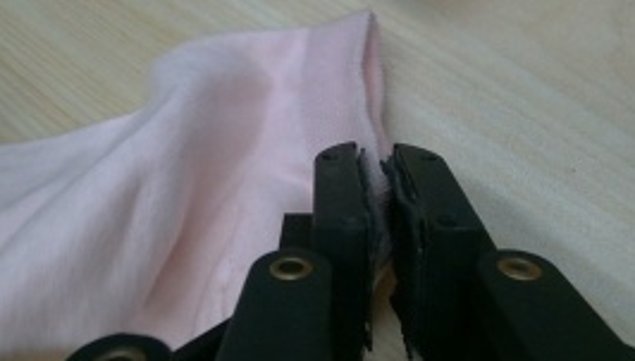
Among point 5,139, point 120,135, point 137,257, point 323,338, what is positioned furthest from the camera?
point 5,139

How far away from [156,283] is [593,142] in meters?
0.100

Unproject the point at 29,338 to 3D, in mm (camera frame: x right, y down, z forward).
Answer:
(-49, 27, 90)

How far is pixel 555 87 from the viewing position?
12.4cm

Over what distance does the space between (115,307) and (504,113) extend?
0.095 meters

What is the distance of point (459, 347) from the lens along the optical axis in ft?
0.249

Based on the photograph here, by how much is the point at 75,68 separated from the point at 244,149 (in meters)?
0.072

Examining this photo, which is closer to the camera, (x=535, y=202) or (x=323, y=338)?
(x=323, y=338)

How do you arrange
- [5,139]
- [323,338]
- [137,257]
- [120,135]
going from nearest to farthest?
1. [323,338]
2. [137,257]
3. [120,135]
4. [5,139]

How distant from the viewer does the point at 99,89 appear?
149 millimetres

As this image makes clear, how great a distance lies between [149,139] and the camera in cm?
10.1

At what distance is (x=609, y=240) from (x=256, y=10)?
108mm

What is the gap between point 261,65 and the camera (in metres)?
0.126

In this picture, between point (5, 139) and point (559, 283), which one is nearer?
point (559, 283)

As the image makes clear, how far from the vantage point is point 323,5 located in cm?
14.4

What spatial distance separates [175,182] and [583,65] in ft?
0.327

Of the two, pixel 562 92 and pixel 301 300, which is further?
pixel 562 92

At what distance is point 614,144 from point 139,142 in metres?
0.104

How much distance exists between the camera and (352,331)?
0.252ft

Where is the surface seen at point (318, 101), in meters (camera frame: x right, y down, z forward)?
(0.000, -0.017, 0.113)

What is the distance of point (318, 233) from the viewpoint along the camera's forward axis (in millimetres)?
75

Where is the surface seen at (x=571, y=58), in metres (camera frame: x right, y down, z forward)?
(0.063, -0.030, 0.125)

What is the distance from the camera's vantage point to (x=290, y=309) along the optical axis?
0.205 feet
